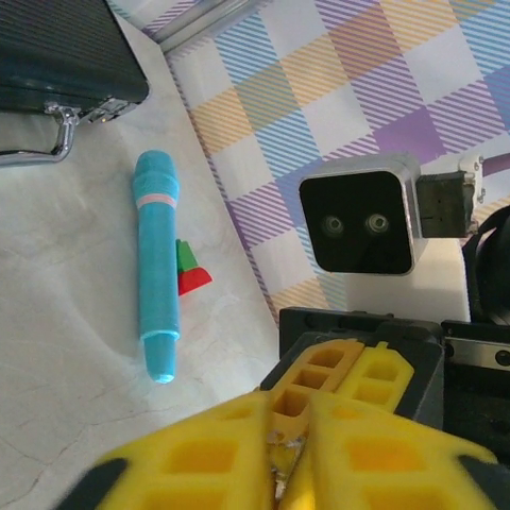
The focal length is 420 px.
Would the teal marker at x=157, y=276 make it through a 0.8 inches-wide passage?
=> no
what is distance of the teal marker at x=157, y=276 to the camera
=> 14.3 inches
